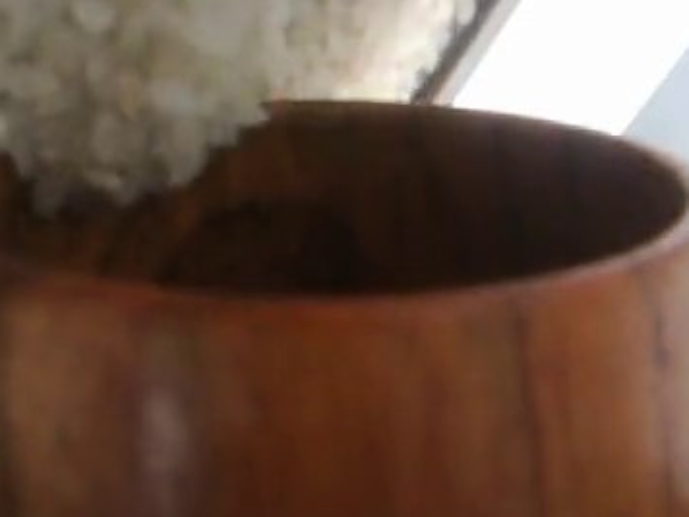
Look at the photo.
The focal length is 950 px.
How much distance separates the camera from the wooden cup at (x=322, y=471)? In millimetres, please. 61 mm.
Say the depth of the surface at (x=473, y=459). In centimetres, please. 6.3 cm.
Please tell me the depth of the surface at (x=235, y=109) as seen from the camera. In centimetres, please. 11.3 cm.
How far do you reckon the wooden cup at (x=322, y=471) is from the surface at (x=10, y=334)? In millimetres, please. 23 mm.
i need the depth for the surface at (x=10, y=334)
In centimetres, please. 6.4 cm.
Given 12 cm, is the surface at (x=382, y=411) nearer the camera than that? Yes.
